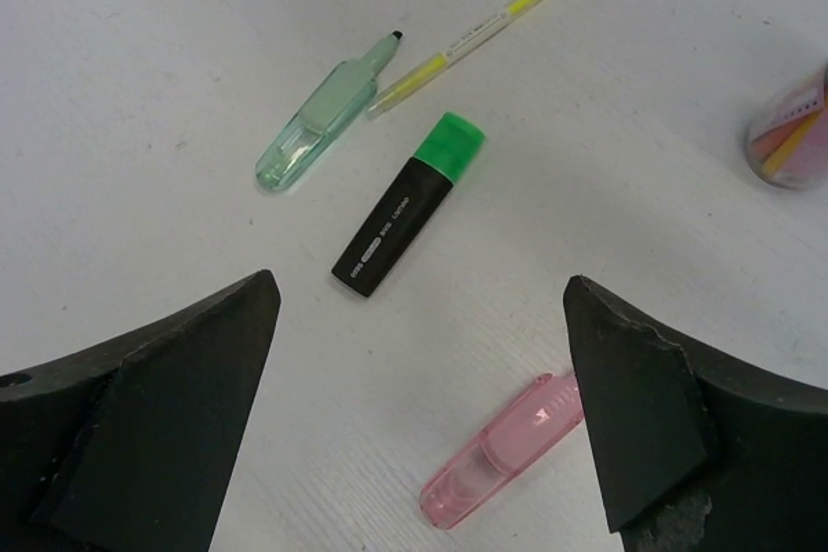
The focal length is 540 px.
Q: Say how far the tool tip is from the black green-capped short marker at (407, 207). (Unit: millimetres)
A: About 127 millimetres from the black green-capped short marker at (407, 207).
